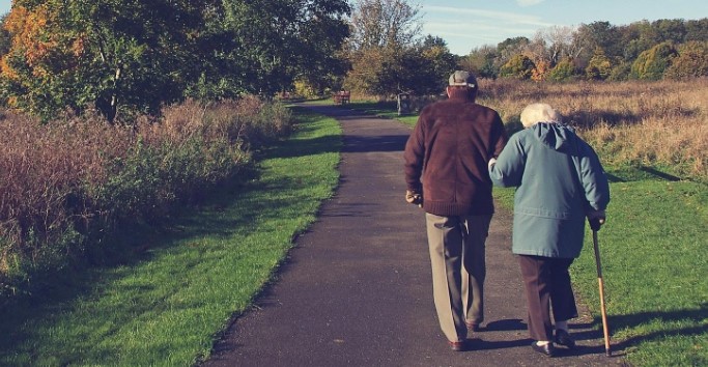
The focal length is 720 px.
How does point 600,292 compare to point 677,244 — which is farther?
point 677,244

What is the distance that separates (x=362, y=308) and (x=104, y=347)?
2.16 metres

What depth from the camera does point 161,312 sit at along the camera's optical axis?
20.9 ft

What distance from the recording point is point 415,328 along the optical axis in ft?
19.1

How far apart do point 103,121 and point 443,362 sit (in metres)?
11.0

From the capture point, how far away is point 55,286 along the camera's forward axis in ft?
24.1

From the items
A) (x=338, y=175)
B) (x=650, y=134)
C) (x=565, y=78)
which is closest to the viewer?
(x=338, y=175)

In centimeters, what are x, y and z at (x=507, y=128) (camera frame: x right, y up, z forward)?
(496, 179, 2320)

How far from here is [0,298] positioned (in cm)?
677

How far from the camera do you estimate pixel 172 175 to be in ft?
39.2

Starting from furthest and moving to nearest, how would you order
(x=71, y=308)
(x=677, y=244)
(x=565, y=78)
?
1. (x=565, y=78)
2. (x=677, y=244)
3. (x=71, y=308)

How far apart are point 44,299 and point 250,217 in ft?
13.8

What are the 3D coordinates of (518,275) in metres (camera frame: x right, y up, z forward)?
(1.72, -0.96, 7.49)

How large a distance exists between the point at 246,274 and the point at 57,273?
206 centimetres

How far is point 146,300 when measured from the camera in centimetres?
679

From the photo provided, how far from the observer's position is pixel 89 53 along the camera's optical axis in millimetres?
17266

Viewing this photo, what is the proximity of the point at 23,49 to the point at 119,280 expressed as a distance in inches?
462

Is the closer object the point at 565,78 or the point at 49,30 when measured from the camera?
the point at 49,30

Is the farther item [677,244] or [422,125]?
[677,244]

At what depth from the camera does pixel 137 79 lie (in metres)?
17.2

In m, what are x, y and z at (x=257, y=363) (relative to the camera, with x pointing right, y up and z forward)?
(-0.68, -1.27, 5.06)

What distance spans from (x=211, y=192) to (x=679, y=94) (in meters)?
22.1

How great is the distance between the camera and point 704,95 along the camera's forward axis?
28141 mm
